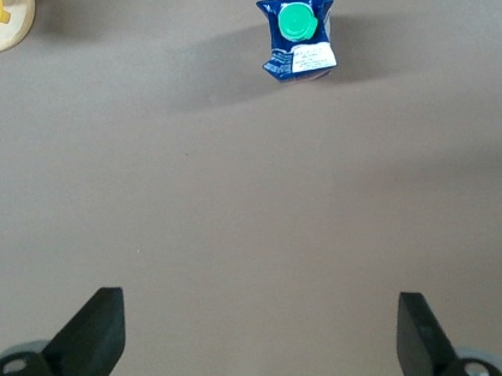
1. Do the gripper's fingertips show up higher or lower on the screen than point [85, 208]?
lower
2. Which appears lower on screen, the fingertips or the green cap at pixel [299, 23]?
the fingertips
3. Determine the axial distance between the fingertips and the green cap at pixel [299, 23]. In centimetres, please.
25.1
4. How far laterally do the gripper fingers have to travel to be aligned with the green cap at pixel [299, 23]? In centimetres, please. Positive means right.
1.7
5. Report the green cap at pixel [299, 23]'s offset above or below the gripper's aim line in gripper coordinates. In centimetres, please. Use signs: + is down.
-14.3
